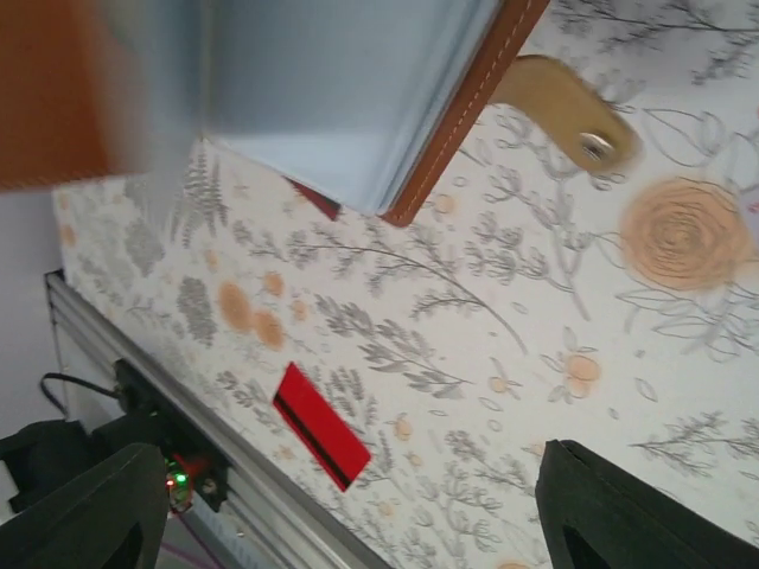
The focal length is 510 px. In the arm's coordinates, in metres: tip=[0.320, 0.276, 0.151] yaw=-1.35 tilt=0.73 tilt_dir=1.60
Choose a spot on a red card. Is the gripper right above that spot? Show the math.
Red card: at (336, 447)
Going straight down, the gripper lands at: (606, 285)
Error right in the image ≈ -0.155 m
Error up in the image ≈ -0.147 m
Image right, in the arm's axes = (cos(yaw), sin(yaw)) = (cos(-1.35), sin(-1.35)) = (0.219, -0.976)
Image up, in the arm's axes = (-sin(yaw), cos(yaw)) = (0.976, 0.219)
Move = error right × image right + error up × image up = -0.155 × (0.219, -0.976) + (-0.147) × (0.976, 0.219) = (-0.177, 0.119) m
Goal = tip + move = (0.320, 0.276) + (-0.177, 0.119) = (0.143, 0.395) m
Distance to move = √((-0.177)² + 0.119²) = 0.213 m
Lined up (within 0.02 m)? 0.213 ≥ 0.02, so no
